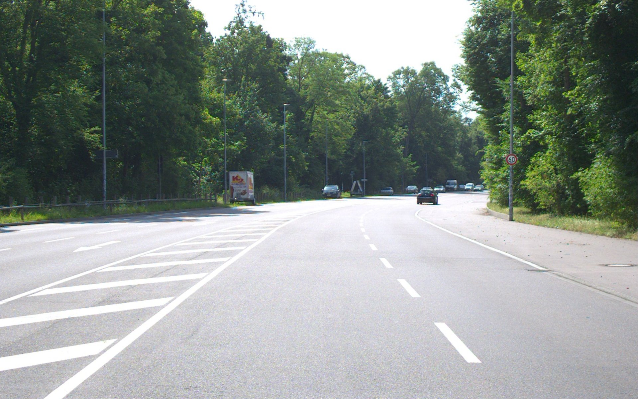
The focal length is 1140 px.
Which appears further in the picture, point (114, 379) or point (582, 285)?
point (582, 285)

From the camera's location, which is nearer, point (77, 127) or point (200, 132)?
point (77, 127)

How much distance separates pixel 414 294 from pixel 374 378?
7.17 meters

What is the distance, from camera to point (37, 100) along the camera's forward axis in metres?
60.6

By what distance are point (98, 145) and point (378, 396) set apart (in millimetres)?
59112

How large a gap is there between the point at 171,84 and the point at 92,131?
7.73m

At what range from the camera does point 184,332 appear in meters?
11.7

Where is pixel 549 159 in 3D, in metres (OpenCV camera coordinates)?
(11.18, -1.70, 54.68)

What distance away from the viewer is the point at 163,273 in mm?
19056

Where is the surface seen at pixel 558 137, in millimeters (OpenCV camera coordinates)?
(11309, -2696, 53314)

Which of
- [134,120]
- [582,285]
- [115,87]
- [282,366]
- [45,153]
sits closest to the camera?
[282,366]

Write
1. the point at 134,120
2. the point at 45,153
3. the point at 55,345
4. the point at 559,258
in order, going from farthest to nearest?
the point at 134,120 → the point at 45,153 → the point at 559,258 → the point at 55,345

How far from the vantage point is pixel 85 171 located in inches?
2588

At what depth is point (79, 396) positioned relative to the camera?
319 inches

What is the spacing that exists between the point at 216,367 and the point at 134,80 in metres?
60.8

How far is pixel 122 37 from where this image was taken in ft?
223

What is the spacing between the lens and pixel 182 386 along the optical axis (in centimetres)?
867

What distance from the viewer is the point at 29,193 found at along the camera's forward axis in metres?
55.7

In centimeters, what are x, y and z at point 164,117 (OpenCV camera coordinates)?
(-949, -482, 7094)

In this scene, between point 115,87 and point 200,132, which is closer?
point 115,87

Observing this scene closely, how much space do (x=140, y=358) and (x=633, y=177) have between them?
29784 millimetres

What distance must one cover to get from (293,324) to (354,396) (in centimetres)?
420

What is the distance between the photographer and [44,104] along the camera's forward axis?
61.0 metres
